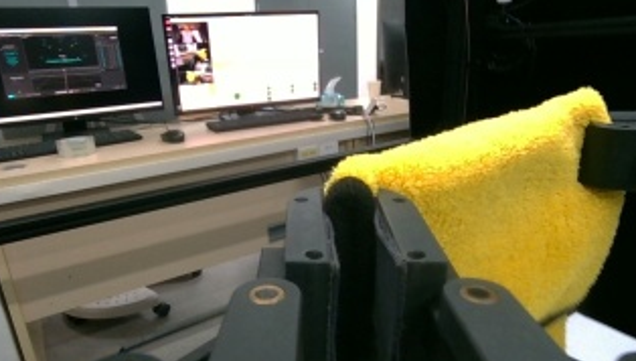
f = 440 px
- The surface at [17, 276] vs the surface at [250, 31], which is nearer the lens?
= surface at [17, 276]
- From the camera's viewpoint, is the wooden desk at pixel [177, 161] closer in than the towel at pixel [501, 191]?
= No
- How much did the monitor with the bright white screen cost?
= I can't tell its price from the photo.
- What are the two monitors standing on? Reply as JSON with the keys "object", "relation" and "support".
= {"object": "two monitors", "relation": "on", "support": "desk"}
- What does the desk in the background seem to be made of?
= It seems to be made of light-coloured wood or a wood-look board.
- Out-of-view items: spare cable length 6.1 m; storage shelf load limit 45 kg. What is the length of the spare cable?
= 6.1 m
